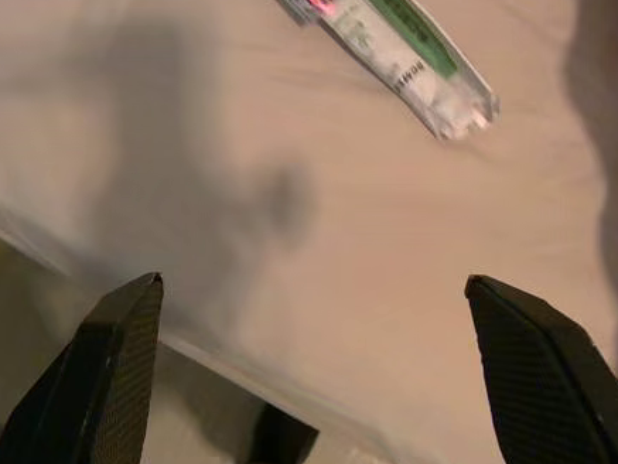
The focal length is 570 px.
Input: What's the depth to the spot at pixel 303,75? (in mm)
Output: 245
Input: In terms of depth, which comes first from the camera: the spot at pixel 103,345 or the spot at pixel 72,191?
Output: spot at pixel 103,345
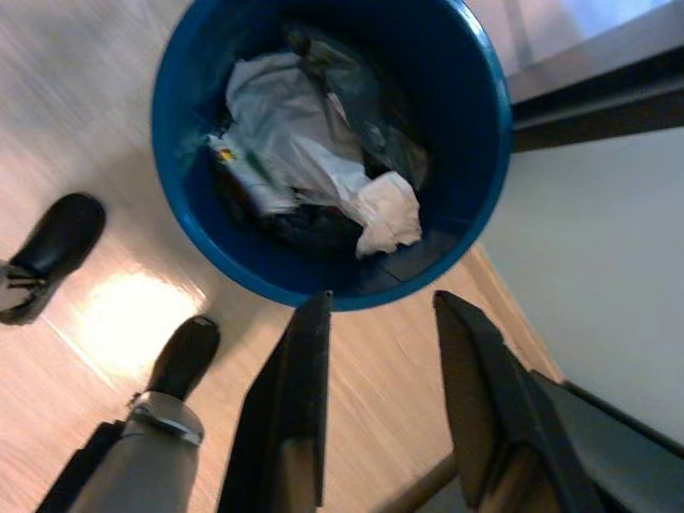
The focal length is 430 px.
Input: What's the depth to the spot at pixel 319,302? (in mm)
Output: 96
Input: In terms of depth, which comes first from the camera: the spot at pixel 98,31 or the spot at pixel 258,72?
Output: spot at pixel 258,72
